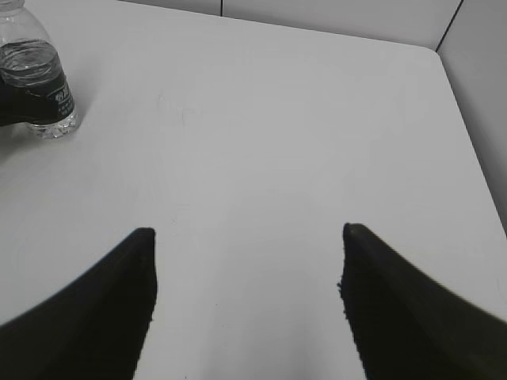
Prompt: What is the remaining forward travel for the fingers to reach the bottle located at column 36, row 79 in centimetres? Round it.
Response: 31 centimeters

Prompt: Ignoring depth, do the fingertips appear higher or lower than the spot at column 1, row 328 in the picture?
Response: higher

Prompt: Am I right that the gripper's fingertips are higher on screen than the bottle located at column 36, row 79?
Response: no

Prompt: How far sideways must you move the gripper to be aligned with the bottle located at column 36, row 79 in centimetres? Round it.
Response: left: 22 centimeters

